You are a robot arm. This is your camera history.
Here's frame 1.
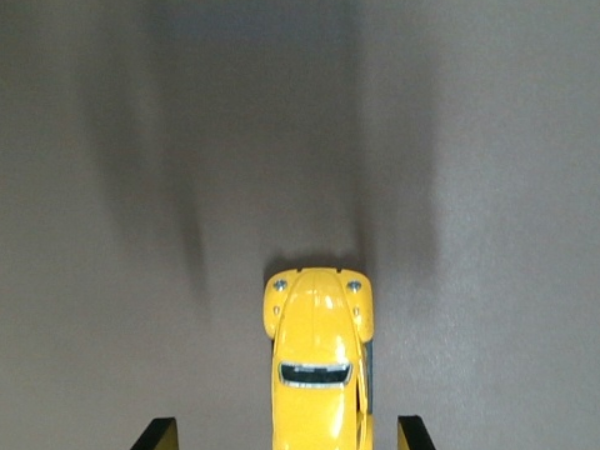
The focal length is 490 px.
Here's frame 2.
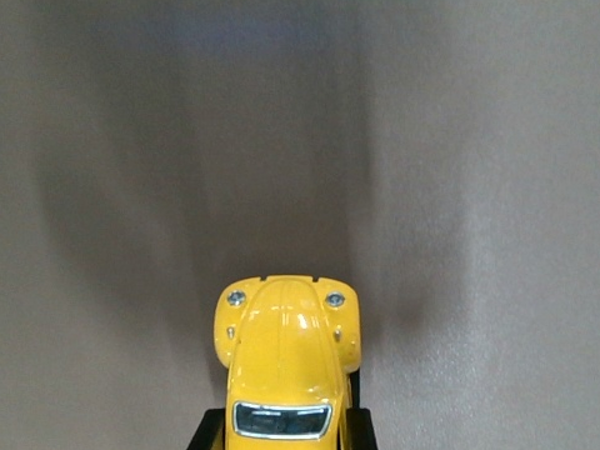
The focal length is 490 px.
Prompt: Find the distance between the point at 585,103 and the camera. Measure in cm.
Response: 14.3

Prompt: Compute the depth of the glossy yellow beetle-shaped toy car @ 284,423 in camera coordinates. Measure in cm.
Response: 12.9

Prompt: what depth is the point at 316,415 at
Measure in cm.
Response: 13.0

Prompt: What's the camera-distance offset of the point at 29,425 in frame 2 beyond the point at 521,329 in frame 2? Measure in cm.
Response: 2.9

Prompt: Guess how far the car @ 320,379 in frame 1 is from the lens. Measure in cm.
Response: 17.9

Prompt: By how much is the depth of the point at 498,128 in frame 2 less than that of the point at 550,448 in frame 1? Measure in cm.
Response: 6.3

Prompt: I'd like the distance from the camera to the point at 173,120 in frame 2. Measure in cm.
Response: 16.0

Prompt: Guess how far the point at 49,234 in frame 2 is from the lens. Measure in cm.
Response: 17.2

